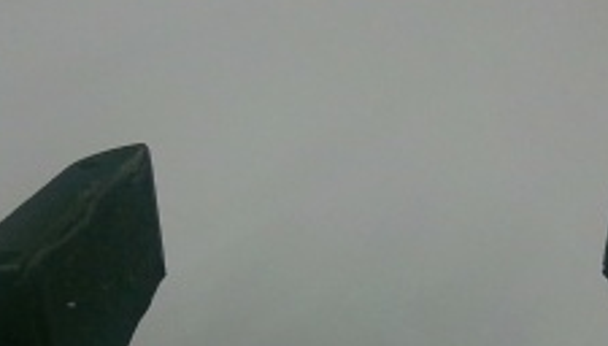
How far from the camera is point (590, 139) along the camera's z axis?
21.8 centimetres

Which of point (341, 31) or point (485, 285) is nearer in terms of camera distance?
point (485, 285)

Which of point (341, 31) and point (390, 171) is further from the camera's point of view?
point (341, 31)

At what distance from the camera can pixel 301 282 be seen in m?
0.18

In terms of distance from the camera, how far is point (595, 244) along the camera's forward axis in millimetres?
183

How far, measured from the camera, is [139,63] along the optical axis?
0.25 metres

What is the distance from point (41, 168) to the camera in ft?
0.69

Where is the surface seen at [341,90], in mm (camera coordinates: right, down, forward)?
(16, -33, 239)

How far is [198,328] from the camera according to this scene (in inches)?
6.51

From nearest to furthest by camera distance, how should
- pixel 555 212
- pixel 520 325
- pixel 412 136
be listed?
pixel 520 325 → pixel 555 212 → pixel 412 136

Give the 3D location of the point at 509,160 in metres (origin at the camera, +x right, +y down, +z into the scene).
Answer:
(0.075, -0.004, 0.210)

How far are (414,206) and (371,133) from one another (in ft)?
0.12

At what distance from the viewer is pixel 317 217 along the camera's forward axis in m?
0.19

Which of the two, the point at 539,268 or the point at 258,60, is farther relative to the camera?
the point at 258,60

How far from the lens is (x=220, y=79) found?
9.66 inches

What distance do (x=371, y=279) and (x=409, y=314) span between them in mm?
16

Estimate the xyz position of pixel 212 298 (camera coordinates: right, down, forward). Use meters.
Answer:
(-0.026, 0.037, 0.172)

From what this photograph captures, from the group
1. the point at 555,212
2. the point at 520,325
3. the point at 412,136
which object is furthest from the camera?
the point at 412,136

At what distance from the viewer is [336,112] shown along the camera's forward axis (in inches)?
9.07

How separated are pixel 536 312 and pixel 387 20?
0.522 feet

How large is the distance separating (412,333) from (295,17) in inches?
6.59

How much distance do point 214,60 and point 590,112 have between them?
156mm
